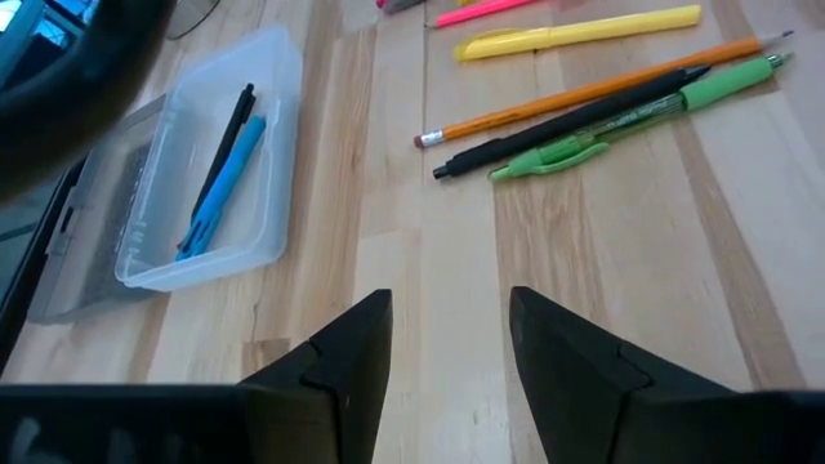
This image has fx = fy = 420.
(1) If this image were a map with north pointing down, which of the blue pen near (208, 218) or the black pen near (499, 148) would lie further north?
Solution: the blue pen
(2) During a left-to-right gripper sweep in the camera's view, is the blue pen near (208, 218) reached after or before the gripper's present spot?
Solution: before
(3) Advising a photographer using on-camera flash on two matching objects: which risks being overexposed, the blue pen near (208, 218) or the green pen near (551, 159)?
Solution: the green pen
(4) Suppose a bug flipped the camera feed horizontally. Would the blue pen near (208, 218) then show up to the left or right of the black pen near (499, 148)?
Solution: right
